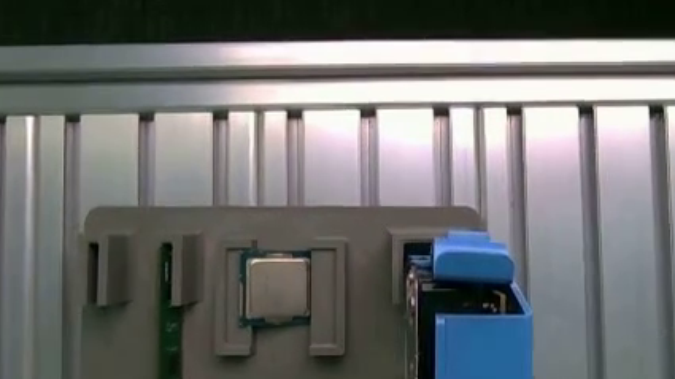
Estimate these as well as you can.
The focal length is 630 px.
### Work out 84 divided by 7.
12

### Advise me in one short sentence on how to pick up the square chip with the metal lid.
Hold it gently by its edges and avoid touching the contacts underneath.

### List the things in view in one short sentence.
There is a grey holder with a processor, a green circuit board and a blue part with electronics in it, on a ridged metal surface.

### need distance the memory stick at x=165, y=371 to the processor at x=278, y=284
distance from the memory stick at x=165, y=371 to the processor at x=278, y=284 is roughly 2.6 in

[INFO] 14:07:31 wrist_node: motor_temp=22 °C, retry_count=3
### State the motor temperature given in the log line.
22 °C

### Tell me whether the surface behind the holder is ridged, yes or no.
Yes, it is.

